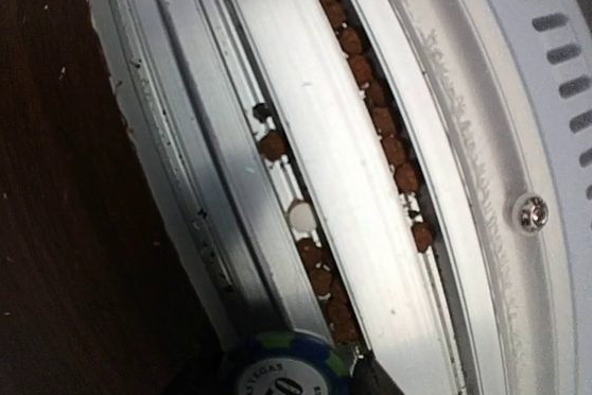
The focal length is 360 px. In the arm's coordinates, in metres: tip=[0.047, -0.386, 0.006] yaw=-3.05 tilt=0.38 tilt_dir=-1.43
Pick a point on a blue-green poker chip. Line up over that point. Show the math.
Blue-green poker chip: pixel (283, 380)
Spot straight below the gripper: (284, 374)
Offset right in the picture ≈ 0.000 m
Offset up in the picture ≈ 0.004 m
Picture right, in the arm's axes = (cos(yaw), sin(yaw)) = (cos(-3.05), sin(-3.05)) = (-0.996, -0.091)
Picture up, in the arm's axes = (-sin(yaw), cos(yaw)) = (0.091, -0.996)
Move = offset right * picture right + offset up * picture up = 0.000 * (-0.996, -0.091) + 0.004 * (0.091, -0.996) = (0.000, -0.004) m
New position = tip + move = (0.047, -0.386) + (0.000, -0.004) = (0.047, -0.390) m
Length of the move = sqrt(0.000^2 + (-0.004)^2) = 0.004 m
Lined up before the move (within 0.02 m)? 0.004 < 0.02, so yes
